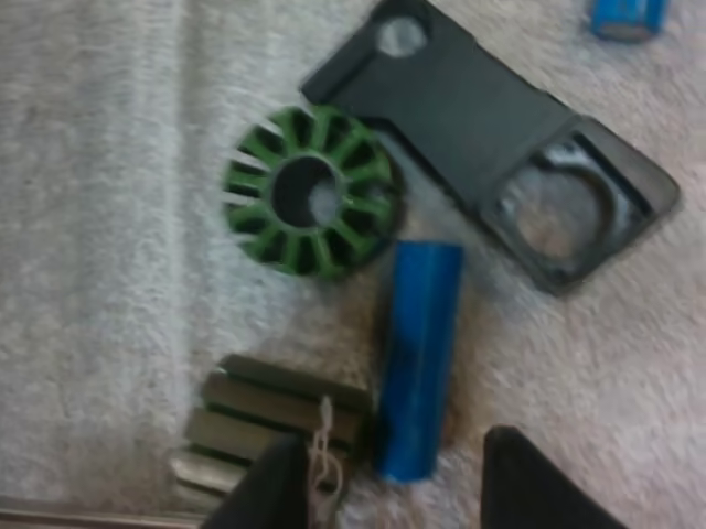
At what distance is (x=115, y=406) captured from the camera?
0.644 ft

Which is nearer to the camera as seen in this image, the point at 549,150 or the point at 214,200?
the point at 549,150

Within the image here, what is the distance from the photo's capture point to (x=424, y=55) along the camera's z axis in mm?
168

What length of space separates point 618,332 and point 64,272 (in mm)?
155

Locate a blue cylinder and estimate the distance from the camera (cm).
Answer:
(418, 357), 16.8 cm

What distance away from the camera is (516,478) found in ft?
0.308

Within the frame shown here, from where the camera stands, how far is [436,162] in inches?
6.55

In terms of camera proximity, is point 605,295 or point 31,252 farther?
point 31,252

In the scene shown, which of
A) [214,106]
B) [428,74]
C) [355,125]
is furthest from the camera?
[214,106]

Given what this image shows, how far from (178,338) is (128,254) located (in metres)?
0.028

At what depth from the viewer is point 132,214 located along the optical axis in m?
0.192

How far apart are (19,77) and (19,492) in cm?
12.2

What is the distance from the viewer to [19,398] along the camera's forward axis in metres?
0.201

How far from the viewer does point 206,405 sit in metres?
0.174

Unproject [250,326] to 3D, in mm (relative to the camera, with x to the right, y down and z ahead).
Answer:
(-33, 14, 189)

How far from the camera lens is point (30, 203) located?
197mm

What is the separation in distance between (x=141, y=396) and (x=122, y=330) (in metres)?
0.020

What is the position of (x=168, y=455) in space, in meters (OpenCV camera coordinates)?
(-0.057, 0.052, 0.195)
